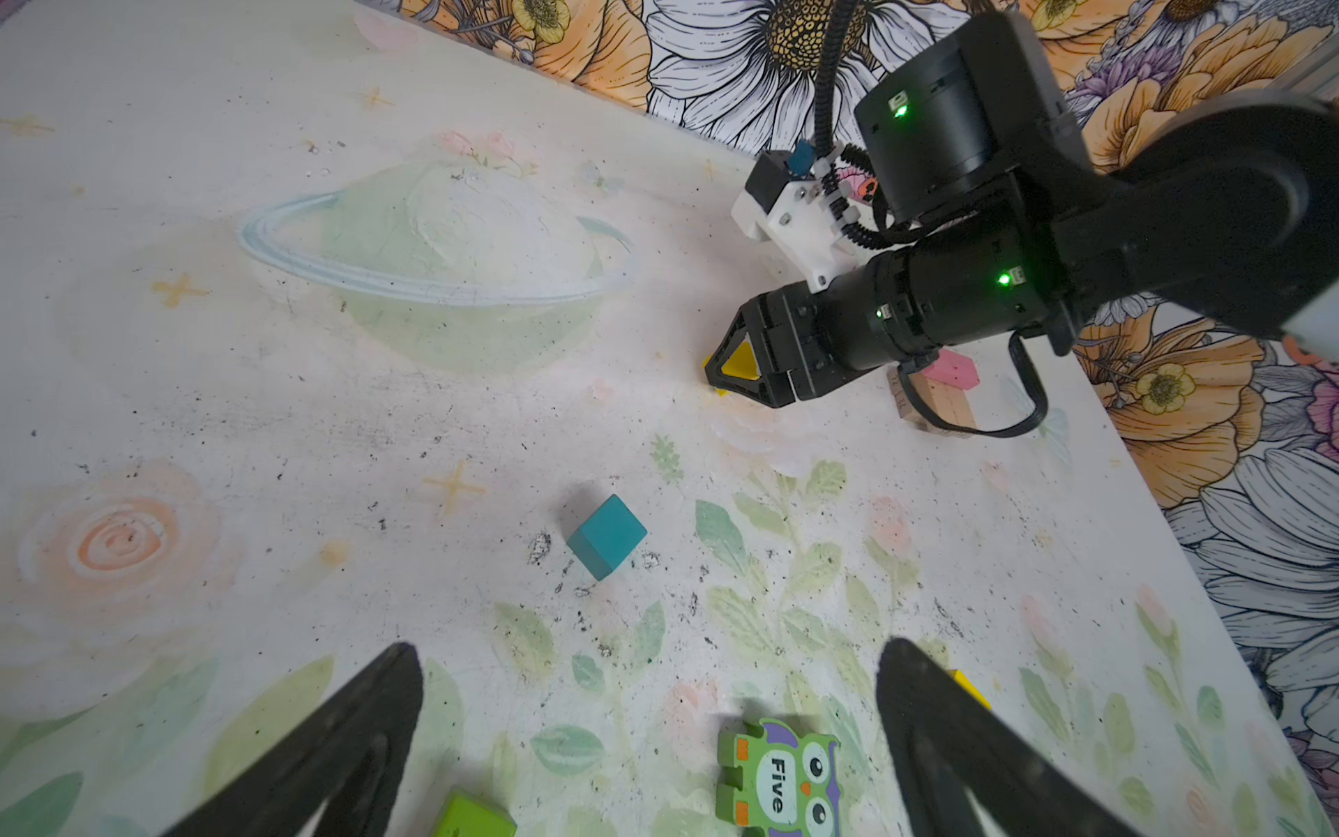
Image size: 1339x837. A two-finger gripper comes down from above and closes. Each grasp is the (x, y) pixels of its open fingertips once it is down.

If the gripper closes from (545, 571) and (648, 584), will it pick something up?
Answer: No

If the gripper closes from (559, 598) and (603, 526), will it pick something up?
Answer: No

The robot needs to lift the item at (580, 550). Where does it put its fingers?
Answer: [[574, 508], [631, 576]]

